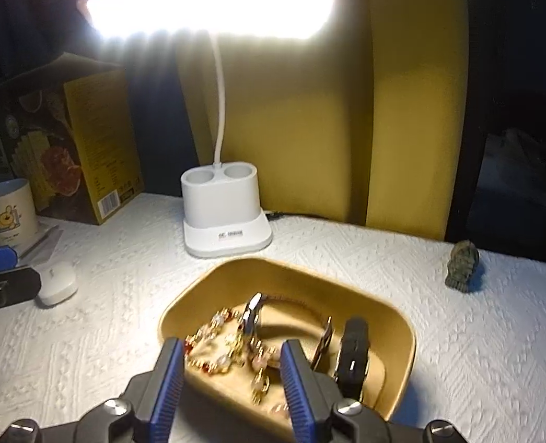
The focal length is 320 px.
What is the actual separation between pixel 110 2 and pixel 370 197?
0.347 meters

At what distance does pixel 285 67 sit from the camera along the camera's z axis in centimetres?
33.2

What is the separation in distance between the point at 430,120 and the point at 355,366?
25.9 cm

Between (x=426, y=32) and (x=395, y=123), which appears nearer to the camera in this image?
(x=426, y=32)

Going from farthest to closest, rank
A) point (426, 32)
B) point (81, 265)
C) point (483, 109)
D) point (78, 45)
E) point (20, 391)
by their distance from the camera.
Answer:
point (78, 45) > point (81, 265) > point (483, 109) > point (426, 32) > point (20, 391)

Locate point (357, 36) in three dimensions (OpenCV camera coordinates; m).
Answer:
(0.098, -0.205, 0.302)

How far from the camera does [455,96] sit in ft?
0.876

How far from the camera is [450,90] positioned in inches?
10.40

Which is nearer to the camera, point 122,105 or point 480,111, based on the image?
point 480,111

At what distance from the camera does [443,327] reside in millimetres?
259

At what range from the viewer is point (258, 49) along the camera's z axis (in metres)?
0.326

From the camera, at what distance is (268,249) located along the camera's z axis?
14.53 inches

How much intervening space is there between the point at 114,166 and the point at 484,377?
0.515 metres

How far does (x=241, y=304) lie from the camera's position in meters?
0.280

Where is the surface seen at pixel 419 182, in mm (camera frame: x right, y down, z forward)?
(171, -48, 343)

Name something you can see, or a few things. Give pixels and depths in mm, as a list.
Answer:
- tan tray (397, 325): 208 mm
- watch (253, 310): 225 mm
- black strap (353, 351): 159 mm

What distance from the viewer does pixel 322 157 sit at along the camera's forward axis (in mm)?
387

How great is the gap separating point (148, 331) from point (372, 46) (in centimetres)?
36.8
